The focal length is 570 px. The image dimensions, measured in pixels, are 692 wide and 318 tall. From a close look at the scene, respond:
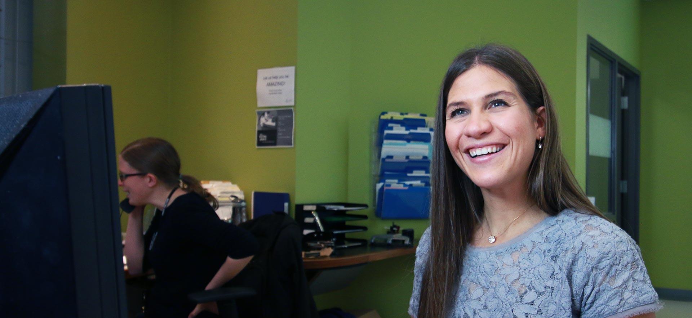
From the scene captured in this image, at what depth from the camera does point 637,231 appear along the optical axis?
559cm

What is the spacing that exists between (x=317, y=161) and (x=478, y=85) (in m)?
2.43

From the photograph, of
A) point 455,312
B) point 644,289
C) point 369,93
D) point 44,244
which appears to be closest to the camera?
point 44,244

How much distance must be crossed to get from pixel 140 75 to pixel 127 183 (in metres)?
1.50

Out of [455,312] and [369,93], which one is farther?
[369,93]

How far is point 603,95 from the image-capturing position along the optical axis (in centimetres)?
462

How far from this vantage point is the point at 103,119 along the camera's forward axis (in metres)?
0.55

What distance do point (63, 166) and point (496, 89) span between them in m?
0.86

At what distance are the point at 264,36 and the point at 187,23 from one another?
2.44 ft

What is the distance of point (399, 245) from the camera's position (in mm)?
3477

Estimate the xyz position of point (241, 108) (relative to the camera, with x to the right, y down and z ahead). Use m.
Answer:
(-0.67, -0.33, 3.67)

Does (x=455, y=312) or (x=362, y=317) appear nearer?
(x=455, y=312)

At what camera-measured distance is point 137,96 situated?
3.82 meters

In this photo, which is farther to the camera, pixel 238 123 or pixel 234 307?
pixel 238 123

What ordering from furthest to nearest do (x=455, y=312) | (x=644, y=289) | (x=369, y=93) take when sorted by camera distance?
(x=369, y=93) → (x=455, y=312) → (x=644, y=289)

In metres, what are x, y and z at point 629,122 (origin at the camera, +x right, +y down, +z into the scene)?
(2.77, -0.36, 5.57)

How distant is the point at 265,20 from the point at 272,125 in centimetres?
66

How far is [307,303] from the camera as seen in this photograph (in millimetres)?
2377

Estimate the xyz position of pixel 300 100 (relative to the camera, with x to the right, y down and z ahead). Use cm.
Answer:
(-27, -35, 344)

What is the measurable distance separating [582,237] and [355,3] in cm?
308

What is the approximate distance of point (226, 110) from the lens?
12.3 ft

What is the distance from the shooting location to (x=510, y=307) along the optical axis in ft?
3.67

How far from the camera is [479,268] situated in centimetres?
120
